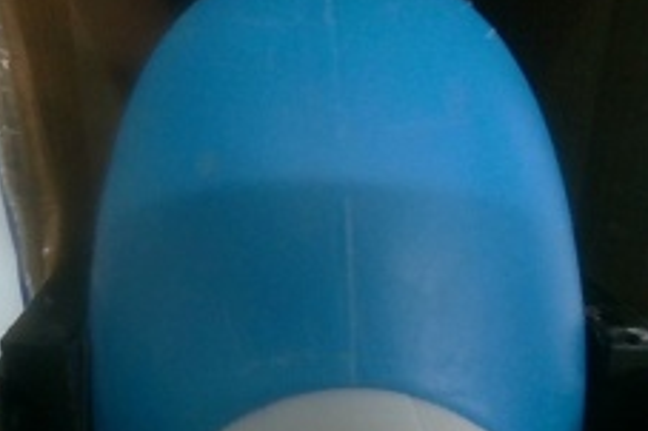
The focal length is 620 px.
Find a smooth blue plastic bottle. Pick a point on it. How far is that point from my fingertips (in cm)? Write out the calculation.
Where the fingertips would meet: pixel (295, 272), depth ≈ 11.4 cm
Smooth blue plastic bottle: pixel (338, 246), depth ≈ 6.7 cm
Ahead = object depth - fingertip depth = 6.7 - 11.4 = -4.7 cm
Right of the fingertips ≈ 0.1 cm
Down from the fingertips ≈ -0.6 cm
Straight-line distance = √(ahead² + right² + down²) = √((-4.7)² + 0.1² + (-0.6)²) = 4.7 cm
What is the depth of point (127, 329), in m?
0.071
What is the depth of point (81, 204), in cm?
8.6
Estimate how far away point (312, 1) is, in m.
0.077
